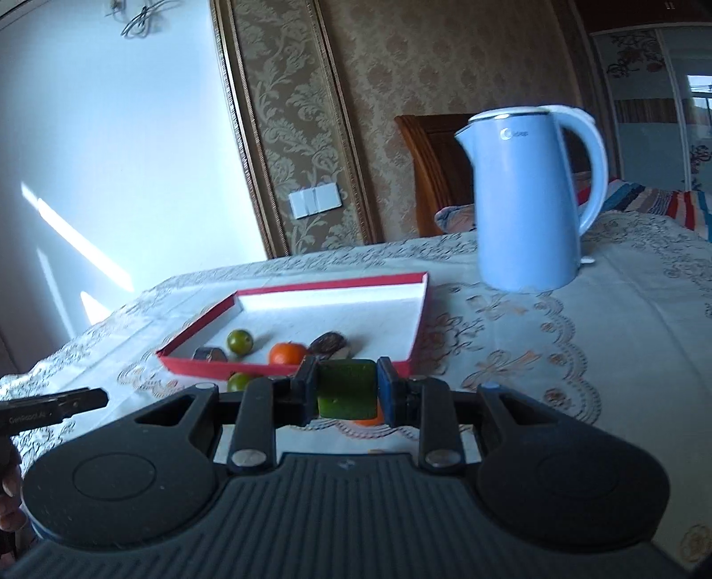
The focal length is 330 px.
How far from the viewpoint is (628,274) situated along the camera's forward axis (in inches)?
13.05

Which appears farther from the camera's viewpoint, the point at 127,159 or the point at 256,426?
the point at 127,159

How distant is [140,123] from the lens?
2.906 ft

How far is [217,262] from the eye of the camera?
109.7 cm

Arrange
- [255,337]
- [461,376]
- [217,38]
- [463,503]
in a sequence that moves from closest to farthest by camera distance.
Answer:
[463,503]
[461,376]
[255,337]
[217,38]

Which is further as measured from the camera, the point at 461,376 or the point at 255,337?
the point at 255,337

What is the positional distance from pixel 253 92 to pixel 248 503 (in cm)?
117.3

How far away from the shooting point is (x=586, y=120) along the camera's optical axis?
301mm

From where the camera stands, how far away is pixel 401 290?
0.436 meters

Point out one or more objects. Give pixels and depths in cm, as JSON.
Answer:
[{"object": "cloth-covered counter", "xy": [600, 338], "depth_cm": 25.0}, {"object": "green cucumber chunk", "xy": [346, 389], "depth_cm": 12.5}, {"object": "shallow red cardboard tray", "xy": [386, 323], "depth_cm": 39.3}]

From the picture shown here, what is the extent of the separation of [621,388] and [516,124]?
0.303 metres

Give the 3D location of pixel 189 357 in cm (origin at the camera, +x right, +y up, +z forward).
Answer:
(-21.7, -10.5, 41.5)

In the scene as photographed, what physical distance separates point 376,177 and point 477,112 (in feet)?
2.357

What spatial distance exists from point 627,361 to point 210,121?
1.202m

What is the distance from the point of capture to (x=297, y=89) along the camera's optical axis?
1.019 meters

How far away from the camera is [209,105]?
945 millimetres

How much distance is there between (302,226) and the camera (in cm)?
113.6

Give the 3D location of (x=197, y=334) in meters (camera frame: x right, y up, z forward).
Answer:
(-0.217, -0.077, 0.446)
